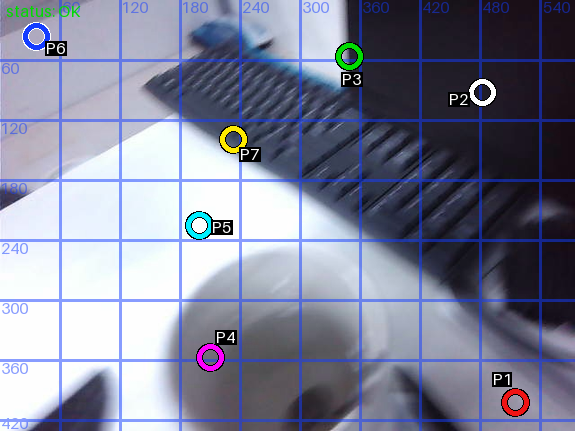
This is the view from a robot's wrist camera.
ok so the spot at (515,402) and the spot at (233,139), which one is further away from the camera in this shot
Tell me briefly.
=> Looks like the spot at (233,139).
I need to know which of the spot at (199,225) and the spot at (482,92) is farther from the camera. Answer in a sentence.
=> That's the spot at (199,225).
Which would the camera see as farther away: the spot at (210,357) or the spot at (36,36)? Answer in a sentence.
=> The spot at (36,36) lies farther out.
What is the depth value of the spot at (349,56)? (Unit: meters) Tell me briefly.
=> Roughly 0.294 metres from the viewpoint.
